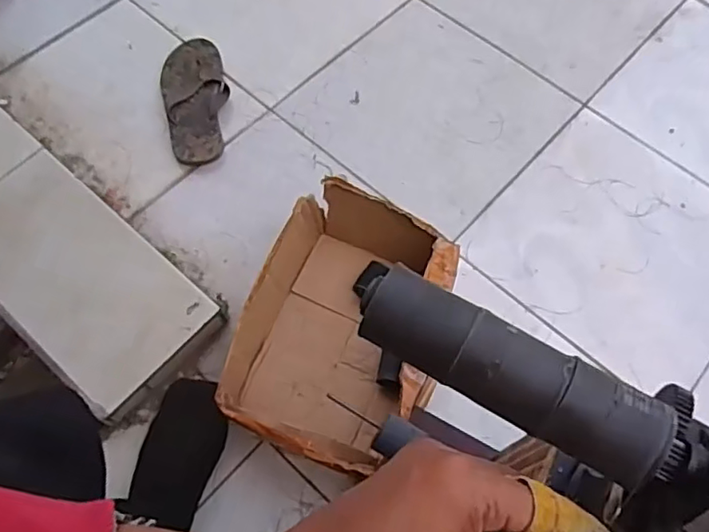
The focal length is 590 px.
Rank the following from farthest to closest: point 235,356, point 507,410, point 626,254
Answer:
point 626,254 → point 235,356 → point 507,410

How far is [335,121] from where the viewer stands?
40.10 inches

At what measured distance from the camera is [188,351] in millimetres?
827

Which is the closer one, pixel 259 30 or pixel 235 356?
pixel 235 356

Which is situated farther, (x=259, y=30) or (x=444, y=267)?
(x=259, y=30)

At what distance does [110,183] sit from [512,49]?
2.460 ft

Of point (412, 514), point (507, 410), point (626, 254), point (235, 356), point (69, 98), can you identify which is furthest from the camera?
point (69, 98)

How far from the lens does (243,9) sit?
110.5 centimetres

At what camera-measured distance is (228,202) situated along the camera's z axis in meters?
0.96

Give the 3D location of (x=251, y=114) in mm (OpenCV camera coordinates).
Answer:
(-176, -260, 1013)

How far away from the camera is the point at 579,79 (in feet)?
3.51

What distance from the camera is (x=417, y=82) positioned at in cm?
104.4

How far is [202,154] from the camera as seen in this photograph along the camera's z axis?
3.168 ft

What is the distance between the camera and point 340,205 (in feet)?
2.81

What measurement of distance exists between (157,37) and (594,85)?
0.80 m

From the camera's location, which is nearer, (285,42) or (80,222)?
(80,222)

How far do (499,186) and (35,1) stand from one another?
3.028 ft

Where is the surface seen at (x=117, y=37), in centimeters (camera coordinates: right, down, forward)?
(-43.2, -41.8, 107.6)

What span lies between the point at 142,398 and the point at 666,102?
3.291 ft

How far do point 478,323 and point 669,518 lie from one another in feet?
0.41

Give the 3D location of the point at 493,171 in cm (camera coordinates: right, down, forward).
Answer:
(23.0, -15.7, 98.0)

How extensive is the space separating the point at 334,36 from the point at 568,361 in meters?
0.96

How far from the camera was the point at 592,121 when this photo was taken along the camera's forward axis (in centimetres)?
103.0
